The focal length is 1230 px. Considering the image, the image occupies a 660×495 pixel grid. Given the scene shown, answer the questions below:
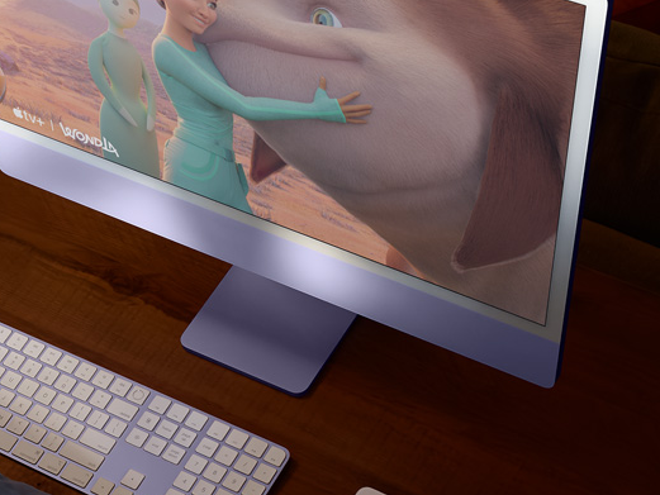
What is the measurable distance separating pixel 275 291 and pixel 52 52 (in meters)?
0.32

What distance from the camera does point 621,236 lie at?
1331 millimetres

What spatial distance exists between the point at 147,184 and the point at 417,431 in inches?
12.9

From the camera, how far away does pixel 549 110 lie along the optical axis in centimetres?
82

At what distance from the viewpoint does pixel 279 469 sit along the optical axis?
1066mm

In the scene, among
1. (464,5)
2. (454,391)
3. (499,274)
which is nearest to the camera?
(464,5)

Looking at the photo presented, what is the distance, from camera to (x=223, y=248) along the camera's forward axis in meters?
1.12

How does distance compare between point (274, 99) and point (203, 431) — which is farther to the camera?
point (203, 431)

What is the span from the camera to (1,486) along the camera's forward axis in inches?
39.7

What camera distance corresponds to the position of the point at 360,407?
1.13 meters

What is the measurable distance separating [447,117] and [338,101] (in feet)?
0.27

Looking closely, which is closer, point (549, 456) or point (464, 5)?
point (464, 5)

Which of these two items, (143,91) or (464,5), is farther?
(143,91)

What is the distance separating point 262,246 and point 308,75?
24cm

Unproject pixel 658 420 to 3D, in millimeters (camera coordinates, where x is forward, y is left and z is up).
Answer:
(1115, -291, -156)

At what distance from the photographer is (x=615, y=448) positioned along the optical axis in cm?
110

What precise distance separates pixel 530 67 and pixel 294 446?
0.44 meters

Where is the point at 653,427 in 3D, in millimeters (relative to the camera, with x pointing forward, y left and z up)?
(1111, -286, -161)

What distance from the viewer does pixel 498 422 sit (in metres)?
1.12

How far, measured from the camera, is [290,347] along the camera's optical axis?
3.78ft

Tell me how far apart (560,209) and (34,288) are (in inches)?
22.5

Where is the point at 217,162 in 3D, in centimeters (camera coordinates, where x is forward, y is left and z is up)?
(102, 9, 7)

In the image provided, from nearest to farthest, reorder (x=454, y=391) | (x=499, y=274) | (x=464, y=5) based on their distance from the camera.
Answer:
(x=464, y=5) → (x=499, y=274) → (x=454, y=391)
